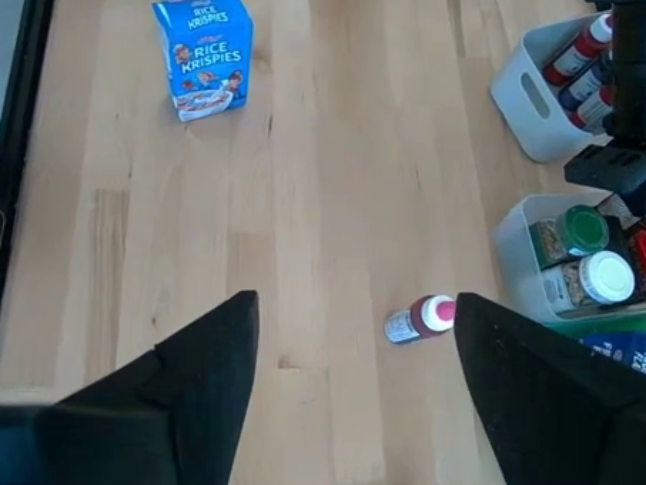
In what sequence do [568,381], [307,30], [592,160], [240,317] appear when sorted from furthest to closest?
[307,30] → [592,160] → [240,317] → [568,381]

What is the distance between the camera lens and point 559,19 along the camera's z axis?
2.115 ft

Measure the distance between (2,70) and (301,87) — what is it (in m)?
1.26

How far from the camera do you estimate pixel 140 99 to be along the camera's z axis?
478mm

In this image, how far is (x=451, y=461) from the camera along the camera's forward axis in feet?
1.42

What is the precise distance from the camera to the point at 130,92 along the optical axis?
0.48 meters

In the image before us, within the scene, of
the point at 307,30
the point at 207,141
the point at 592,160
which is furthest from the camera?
the point at 307,30

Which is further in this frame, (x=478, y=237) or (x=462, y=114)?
(x=462, y=114)

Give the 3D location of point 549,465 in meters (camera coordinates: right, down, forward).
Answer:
(0.035, 0.035, 0.072)

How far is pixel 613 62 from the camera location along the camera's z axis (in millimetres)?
380

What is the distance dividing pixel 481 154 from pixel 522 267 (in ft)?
0.50

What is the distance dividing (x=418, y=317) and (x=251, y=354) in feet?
1.00

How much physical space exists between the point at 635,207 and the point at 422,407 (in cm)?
27.6

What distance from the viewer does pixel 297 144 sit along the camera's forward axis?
499 mm

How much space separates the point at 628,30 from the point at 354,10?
1.048ft

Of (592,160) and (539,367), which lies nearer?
(539,367)

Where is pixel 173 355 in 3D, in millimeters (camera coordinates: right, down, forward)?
(-23, 18, 72)

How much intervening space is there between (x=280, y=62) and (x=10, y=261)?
343mm

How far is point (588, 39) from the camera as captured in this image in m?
0.53

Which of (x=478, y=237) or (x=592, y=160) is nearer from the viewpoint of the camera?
(x=592, y=160)

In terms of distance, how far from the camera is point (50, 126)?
1.478 ft

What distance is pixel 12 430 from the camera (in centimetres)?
3.4

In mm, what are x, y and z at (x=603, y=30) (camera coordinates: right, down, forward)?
(315, -238, 513)
